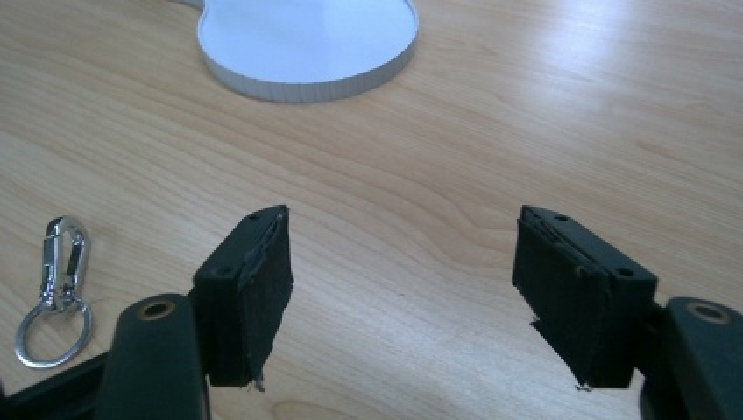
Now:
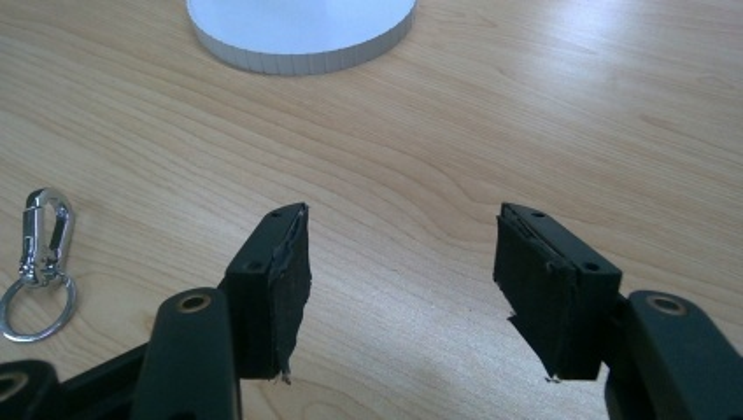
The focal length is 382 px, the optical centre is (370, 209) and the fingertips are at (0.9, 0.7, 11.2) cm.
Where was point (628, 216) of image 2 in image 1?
[626, 240]
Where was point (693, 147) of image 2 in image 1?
[686, 172]
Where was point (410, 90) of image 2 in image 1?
[414, 117]
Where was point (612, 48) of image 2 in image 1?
[606, 75]
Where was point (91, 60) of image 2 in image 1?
[105, 88]
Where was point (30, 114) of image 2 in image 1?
[46, 142]
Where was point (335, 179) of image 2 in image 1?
[343, 205]
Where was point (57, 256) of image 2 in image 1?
[73, 282]
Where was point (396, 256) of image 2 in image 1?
[404, 281]
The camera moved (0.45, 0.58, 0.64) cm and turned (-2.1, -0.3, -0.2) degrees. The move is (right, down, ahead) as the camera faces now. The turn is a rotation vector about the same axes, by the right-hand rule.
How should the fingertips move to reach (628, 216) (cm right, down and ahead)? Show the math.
Match in image 1: (626, 240)
Lens distortion: small
Corrected for the turn = (626, 240) rotated by (2.1, 0.3, 0.2) degrees = (628, 227)
Parallax in y = 227 - 216 = 11 px
Pixels from centre = 227 - 209 = 18 px
Depth = (focal length * move down - pixels from centre * move ahead) / parallax = (382 * 0.58 - 18 * 0.64) / 11 = (221.56 - 11.52) / 11 = 210.04 / 11 = 19.1 cm
Right of the camera = (x - centre x) * depth / focal length = (628 - 370) * 19.1 / 382 = 12.9 cm
Down from the camera = (y - centre y) * depth / focal length = (216 - 209) * 19.1 / 382 = 0.4 cm
From the fingertips = (right, down, depth) - fingertips = (12.9, 0.4, 19.1) - (0.9, 0.7, 11.2) = (12.0, -0.3, 7.9) cm
Between the fingers? no
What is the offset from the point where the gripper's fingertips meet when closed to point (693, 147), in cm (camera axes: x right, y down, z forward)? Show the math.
Match in image 1: (686, 172)
Lens distortion: small
Corrected for the turn = (686, 172) rotated by (2.1, 0.3, 0.2) degrees = (691, 159)
Parallax in y = 159 - 147 = 12 px
Pixels from centre = 159 - 209 = -50 px
Depth = (focal length * move down - pixels from centre * move ahead) / parallax = (382 * 0.58 - (-50) * 0.64) / 12 = (221.56 - (-32)) / 12 = 253.56 / 12 = 21.1 cm
Right of the camera ~ 18.0 cm
Down from the camera ~ -3.5 cm
From the fingertips = (right, down, depth) - fingertips = (18.0, -3.5, 21.1) - (0.9, 0.7, 11.2) = (17.1, -4.2, 9.9) cm
Between the fingers? no
